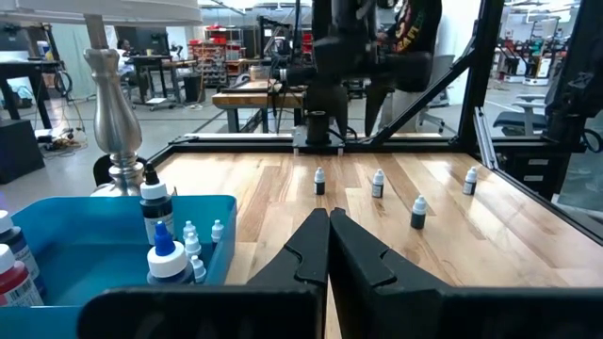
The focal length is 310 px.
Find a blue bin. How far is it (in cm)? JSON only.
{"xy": [85, 232], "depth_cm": 42.3}
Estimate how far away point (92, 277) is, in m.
0.365
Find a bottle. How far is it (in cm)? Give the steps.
Pixel: (155, 202)
Edges: (142, 206), (170, 200)
Apparent span = √((170 − 142)² + (206 − 200)²) = 29 px
Actual span ≈ 3.2 cm
Depth = focal length × actual span ÷ apparent span = 310 × 3.2 ÷ 29 = 34.2 cm
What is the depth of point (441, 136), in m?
0.878
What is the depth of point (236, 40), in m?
4.698
